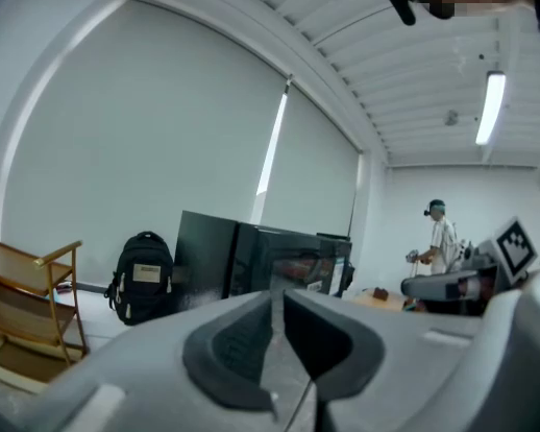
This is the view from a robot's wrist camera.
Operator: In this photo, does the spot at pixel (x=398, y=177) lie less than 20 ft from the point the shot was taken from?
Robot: yes
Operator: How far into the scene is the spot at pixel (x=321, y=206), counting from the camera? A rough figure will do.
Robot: 5 ft
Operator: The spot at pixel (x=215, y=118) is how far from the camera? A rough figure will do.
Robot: 3 ft
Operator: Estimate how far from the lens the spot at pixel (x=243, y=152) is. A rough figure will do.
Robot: 3 ft
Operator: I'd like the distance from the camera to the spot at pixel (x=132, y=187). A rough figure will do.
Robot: 2 ft
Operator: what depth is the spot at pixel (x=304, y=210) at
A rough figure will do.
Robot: 5 ft
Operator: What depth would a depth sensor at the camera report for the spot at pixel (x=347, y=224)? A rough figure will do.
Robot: 7 ft
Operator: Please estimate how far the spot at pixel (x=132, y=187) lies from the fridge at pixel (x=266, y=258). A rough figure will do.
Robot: 3 ft
